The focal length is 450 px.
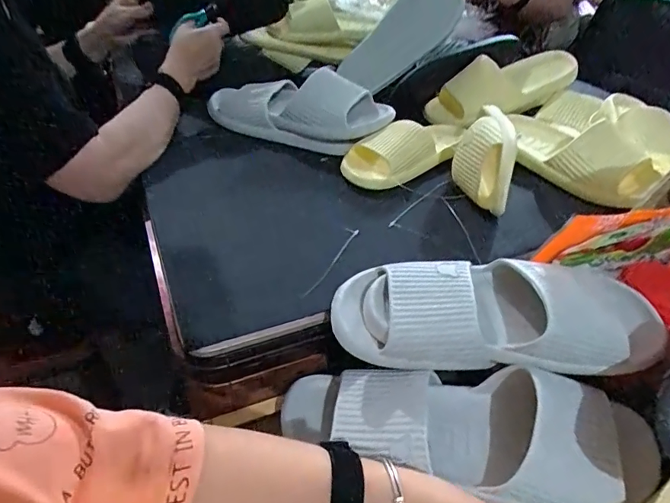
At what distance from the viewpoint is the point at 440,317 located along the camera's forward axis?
0.405 m

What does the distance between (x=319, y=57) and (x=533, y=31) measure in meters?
0.829

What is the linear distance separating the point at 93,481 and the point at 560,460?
33.0cm

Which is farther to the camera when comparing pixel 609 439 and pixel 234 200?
pixel 234 200

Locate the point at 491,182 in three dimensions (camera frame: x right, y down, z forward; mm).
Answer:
(194, -85, 556)

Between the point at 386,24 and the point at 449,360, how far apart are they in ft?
2.188

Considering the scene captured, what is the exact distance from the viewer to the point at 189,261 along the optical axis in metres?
0.568

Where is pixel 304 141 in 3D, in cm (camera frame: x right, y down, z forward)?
(-4.6, -16.9, 69.0)

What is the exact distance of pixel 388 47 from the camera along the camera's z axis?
88.7 centimetres

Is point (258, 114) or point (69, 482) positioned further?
point (258, 114)

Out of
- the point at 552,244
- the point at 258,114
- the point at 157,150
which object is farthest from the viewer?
the point at 258,114

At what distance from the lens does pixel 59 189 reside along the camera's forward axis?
580mm

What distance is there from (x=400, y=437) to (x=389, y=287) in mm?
130

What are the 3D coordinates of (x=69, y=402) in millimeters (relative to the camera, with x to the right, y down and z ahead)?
(-144, 82, 244)

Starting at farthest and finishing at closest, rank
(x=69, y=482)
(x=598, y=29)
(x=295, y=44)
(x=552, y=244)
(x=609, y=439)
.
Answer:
(x=598, y=29) > (x=295, y=44) > (x=552, y=244) > (x=609, y=439) > (x=69, y=482)

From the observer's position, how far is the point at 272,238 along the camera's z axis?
1.871ft

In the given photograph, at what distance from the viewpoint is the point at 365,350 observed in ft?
1.329

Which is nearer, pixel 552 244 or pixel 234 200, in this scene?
pixel 552 244

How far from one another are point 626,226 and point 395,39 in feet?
2.054

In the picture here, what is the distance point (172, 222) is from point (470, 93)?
54.2 cm

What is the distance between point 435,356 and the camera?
402 mm

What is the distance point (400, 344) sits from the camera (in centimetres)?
39.9

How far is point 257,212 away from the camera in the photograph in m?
0.580
